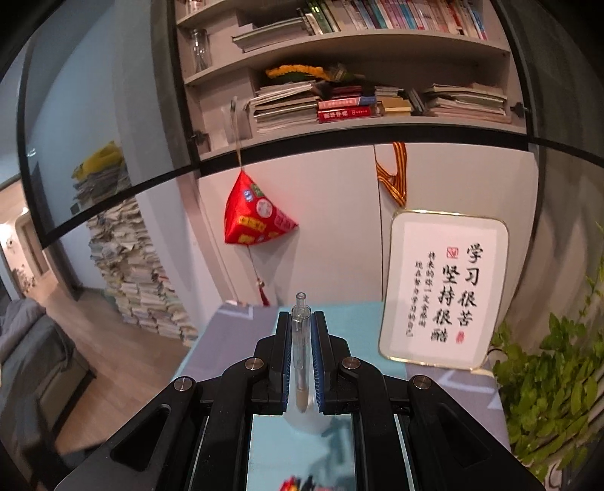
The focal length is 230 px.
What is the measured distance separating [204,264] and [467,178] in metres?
0.82

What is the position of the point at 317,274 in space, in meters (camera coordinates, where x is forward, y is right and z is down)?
(0.710, 0.052, 0.050)

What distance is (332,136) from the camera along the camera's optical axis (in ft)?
1.70

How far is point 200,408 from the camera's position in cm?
6.4

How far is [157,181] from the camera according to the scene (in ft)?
1.57

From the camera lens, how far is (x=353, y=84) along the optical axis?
0.56 meters

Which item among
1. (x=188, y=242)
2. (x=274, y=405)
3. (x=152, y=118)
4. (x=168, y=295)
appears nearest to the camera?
(x=274, y=405)

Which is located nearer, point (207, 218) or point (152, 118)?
point (152, 118)

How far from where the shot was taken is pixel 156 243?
717mm

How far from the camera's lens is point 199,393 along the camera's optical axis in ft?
0.22

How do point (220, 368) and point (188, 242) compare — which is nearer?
point (220, 368)

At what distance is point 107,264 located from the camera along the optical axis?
3.507ft

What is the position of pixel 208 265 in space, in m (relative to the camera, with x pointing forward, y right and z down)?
(0.722, -0.299, 0.025)

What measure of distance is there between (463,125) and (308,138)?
0.41 meters

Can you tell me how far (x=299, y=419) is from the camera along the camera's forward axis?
9.23 inches

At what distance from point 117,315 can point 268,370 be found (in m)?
2.12

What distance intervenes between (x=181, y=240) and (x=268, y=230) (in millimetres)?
323
